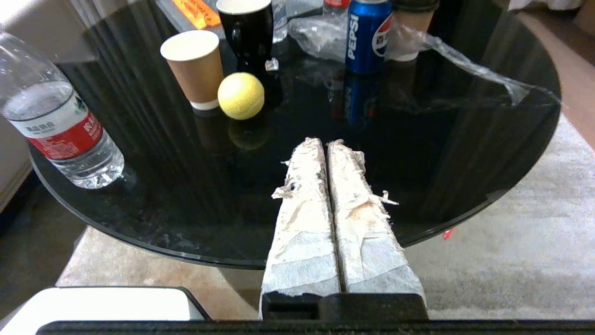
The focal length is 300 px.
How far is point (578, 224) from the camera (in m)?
0.764
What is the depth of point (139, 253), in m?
0.789
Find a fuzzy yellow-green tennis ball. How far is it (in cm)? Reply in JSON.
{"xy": [240, 93], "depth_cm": 41.0}
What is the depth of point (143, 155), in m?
0.418
